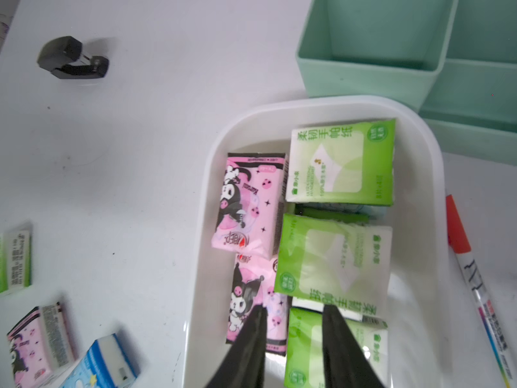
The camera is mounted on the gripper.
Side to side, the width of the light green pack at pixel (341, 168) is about 3 inches.
